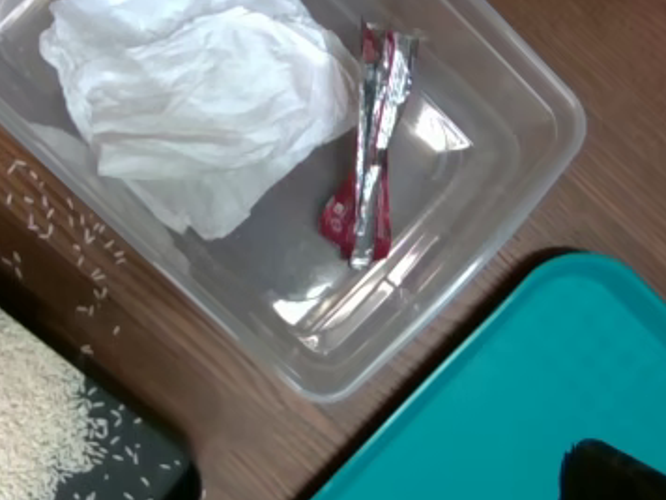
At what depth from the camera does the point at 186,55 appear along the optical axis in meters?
0.32

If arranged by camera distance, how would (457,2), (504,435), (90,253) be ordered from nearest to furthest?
(457,2)
(90,253)
(504,435)

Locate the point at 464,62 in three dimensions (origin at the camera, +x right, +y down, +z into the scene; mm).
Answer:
(68, -98, 326)

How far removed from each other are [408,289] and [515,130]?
0.378 feet

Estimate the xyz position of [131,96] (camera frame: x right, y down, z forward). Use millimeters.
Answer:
(-109, -83, 320)

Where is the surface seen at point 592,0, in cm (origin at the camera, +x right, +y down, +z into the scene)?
(16.1, -15.6, 39.5)

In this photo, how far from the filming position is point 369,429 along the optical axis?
384 mm

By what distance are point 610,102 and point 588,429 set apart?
209mm

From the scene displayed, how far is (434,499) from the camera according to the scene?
0.39m

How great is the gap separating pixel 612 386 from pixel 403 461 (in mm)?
143

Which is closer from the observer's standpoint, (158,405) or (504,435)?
(158,405)

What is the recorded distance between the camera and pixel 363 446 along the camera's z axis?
1.220 ft

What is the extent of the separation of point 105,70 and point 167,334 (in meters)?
0.16

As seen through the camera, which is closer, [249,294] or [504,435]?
[249,294]

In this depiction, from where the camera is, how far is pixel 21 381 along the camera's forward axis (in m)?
0.35

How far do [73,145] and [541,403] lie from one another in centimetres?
32.9

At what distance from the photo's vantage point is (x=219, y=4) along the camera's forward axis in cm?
33.5

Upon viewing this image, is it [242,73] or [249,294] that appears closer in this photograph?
[242,73]

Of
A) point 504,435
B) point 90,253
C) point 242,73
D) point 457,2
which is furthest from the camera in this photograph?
point 504,435

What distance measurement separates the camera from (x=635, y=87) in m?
0.40

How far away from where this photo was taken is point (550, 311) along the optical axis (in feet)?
1.30

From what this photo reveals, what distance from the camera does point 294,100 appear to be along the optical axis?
330 millimetres
